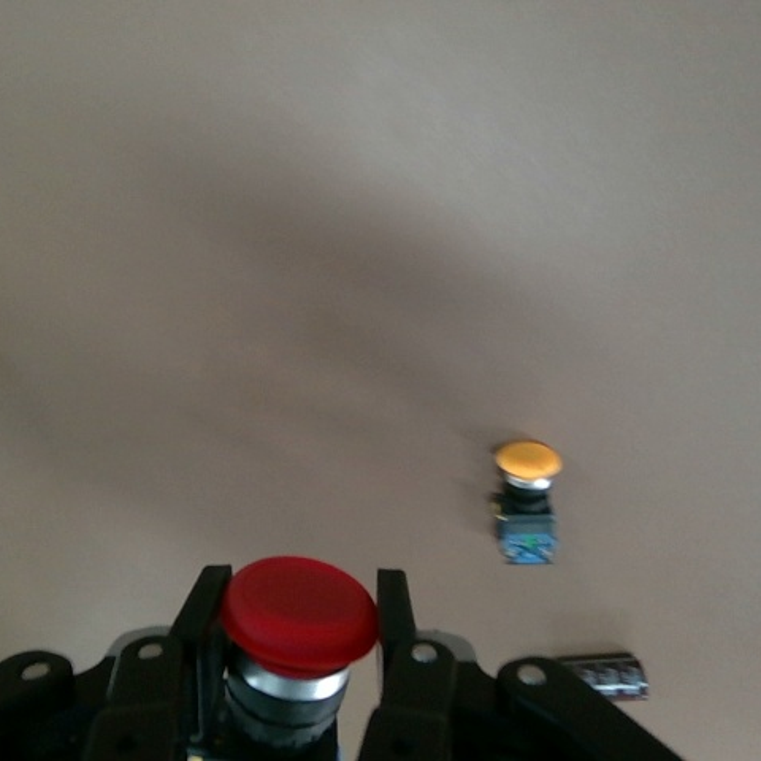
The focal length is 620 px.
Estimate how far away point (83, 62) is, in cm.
37.2
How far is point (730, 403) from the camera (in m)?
0.41
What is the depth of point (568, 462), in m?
0.43
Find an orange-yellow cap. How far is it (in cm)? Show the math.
Pixel: (525, 460)
Edge pixels: (497, 462), (562, 462)
Size in the image = 562 - 497 = 65 px
Real size ≈ 4.2 cm
Depth = focal length * real size / size in the image = 620 * 4.2 / 65 = 40.1 cm
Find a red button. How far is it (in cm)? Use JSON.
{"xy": [303, 619], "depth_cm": 14.2}
